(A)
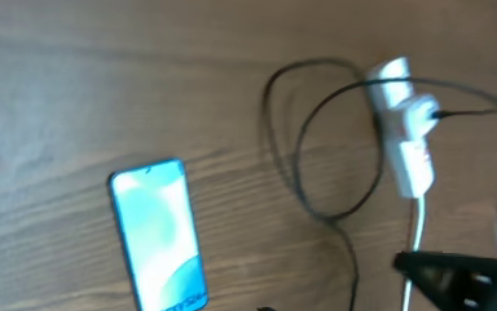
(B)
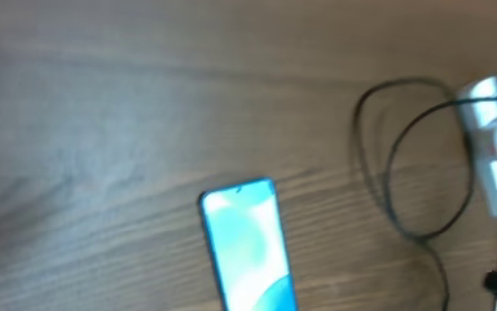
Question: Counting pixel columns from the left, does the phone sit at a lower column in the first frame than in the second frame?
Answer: yes

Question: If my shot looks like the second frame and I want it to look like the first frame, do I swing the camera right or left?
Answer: right

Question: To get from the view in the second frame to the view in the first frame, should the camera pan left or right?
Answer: right

